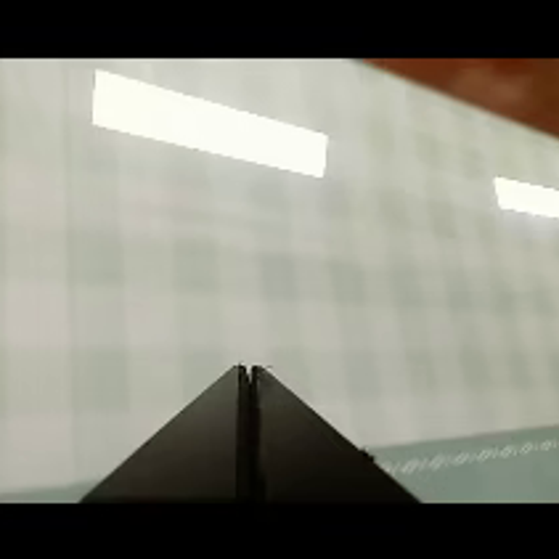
measured depth of the spot at 282,152 (centimetres): 55.1
Distance (the spot at 348,117, the spot at 515,149) (centimetres): 29.0
estimated 3D distance, the spot at 282,152 to the spot at 141,96 (centimetres): 13.2
d_depth(the spot at 515,149, the spot at 533,358) (centimetres): 11.0
closest to lens, the spot at 348,117 or the spot at 141,96: spot at 141,96
